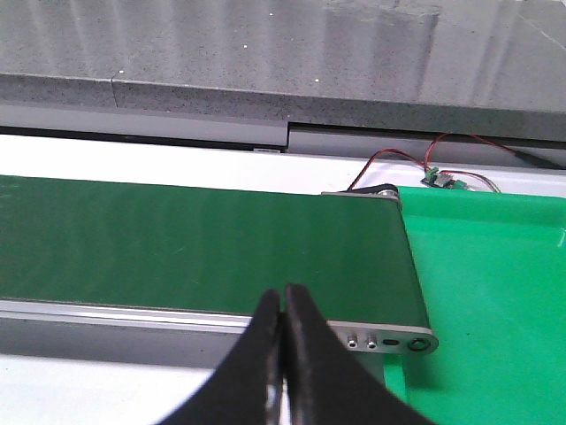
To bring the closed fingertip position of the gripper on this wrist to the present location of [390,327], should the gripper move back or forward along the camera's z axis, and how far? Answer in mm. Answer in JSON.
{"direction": "forward", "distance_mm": 188}

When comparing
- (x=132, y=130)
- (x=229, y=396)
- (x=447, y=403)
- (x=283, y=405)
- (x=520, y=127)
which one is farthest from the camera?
(x=132, y=130)

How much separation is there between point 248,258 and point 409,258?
13.2cm

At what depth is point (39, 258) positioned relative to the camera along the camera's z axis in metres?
0.345

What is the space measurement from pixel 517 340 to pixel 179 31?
1.969 feet

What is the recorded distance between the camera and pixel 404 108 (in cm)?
51.9

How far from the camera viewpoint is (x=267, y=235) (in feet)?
1.229

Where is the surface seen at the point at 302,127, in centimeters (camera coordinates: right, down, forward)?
(2.0, -9.9, 56.3)

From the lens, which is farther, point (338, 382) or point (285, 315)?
point (285, 315)

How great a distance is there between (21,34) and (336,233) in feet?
1.826

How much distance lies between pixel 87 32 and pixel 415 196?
527 mm

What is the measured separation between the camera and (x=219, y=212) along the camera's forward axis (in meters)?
0.394

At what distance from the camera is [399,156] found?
571 millimetres

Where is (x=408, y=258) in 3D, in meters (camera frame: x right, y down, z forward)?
(0.100, 0.046, 0.356)

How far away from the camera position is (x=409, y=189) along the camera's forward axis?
1.595 feet

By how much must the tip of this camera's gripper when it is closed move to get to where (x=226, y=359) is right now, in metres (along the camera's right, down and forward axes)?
(-0.012, -0.003, -0.037)

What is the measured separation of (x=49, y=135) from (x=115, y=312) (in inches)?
15.00

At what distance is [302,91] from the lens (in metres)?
0.525

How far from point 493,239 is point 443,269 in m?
0.079

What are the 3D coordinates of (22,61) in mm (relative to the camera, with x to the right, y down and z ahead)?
(-334, -179, 552)

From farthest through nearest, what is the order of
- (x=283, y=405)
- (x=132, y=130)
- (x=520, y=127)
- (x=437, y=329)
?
(x=132, y=130), (x=520, y=127), (x=437, y=329), (x=283, y=405)

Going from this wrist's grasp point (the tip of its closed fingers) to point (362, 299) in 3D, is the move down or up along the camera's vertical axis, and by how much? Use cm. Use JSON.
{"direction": "down", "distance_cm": 4.0}

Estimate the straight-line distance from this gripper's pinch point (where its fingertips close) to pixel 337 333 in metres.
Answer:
0.204

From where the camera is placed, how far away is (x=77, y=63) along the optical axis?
1.820 ft

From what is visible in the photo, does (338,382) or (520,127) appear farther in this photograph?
(520,127)

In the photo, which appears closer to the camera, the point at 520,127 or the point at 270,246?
the point at 270,246

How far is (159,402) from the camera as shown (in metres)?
0.330
